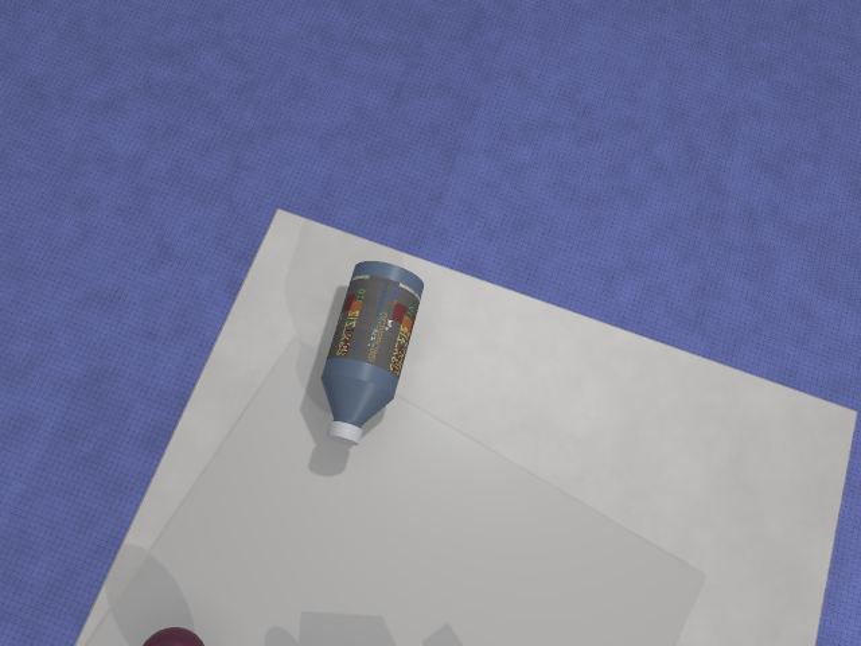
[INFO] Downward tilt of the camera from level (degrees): 70
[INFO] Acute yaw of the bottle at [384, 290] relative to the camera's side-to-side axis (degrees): 76
